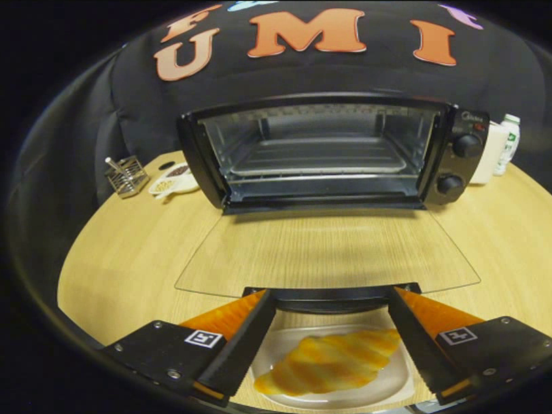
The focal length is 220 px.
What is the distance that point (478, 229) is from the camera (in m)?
0.236

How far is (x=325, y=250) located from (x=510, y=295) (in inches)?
10.46

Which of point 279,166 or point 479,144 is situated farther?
point 279,166

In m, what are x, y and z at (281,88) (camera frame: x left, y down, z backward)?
(0.009, -0.534, -0.760)

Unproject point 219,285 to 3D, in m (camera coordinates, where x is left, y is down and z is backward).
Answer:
(0.073, 0.106, -0.252)

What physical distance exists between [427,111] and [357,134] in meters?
0.241

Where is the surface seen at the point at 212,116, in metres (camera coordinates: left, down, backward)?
(0.084, -0.125, -0.245)

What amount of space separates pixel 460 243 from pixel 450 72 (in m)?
0.856

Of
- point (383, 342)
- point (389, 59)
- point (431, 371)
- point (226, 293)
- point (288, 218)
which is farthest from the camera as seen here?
point (389, 59)

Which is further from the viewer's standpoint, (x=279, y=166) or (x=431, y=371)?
(x=279, y=166)

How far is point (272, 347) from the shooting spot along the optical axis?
173 mm

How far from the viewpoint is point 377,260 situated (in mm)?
240

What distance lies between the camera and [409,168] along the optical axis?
270 mm

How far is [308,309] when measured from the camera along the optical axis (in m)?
0.180

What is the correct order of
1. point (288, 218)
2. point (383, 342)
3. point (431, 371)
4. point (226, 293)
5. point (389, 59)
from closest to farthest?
1. point (431, 371)
2. point (383, 342)
3. point (226, 293)
4. point (288, 218)
5. point (389, 59)

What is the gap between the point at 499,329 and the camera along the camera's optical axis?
0.042 m

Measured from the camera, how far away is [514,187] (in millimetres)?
296

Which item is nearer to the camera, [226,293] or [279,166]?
[226,293]

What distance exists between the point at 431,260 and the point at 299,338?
192mm

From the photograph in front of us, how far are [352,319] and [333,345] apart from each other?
42 mm

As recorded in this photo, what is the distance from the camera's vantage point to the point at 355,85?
69.9 cm

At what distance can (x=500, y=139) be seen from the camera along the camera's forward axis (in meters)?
0.231

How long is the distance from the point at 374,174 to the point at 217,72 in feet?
2.681
